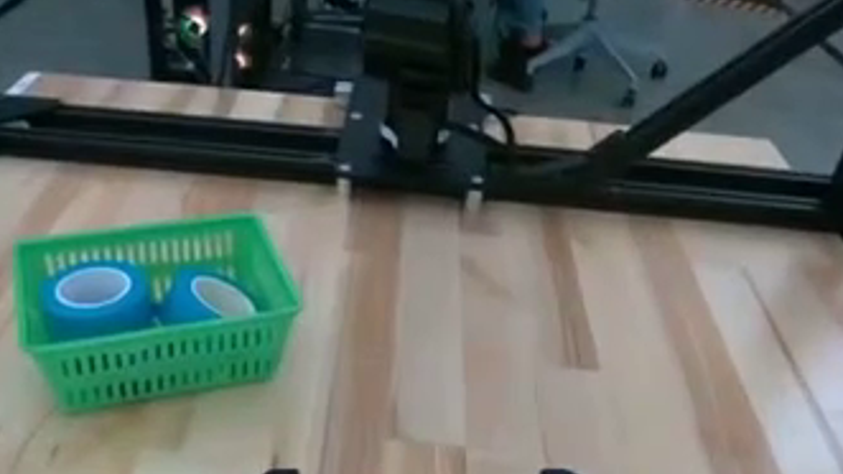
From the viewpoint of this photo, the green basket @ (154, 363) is 0.45 m away.
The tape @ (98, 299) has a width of 0.06 m.
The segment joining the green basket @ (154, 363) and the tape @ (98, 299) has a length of 0.06 m.
